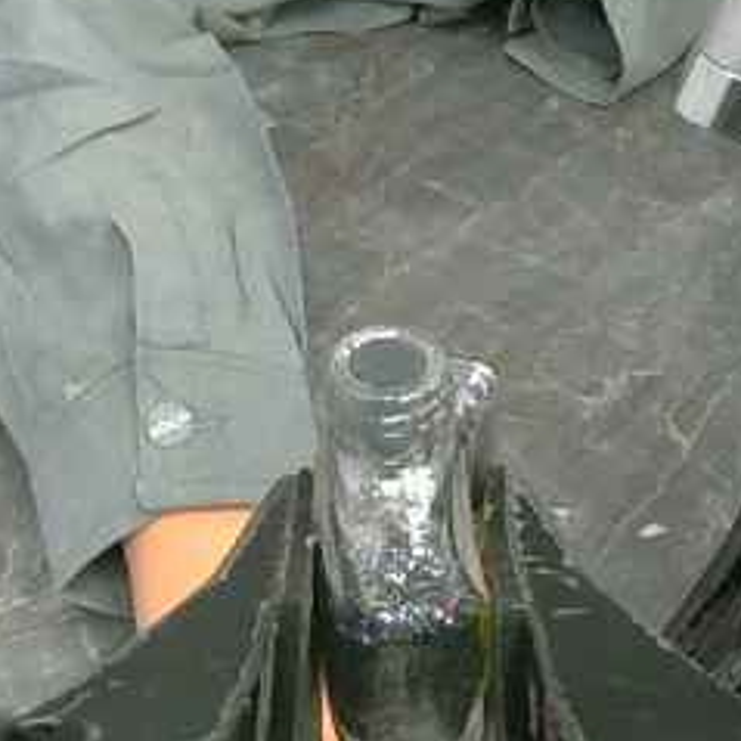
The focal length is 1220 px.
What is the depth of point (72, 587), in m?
0.33
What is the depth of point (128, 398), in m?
0.33
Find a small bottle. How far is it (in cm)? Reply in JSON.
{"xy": [404, 652], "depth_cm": 11.4}
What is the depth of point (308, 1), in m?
0.55
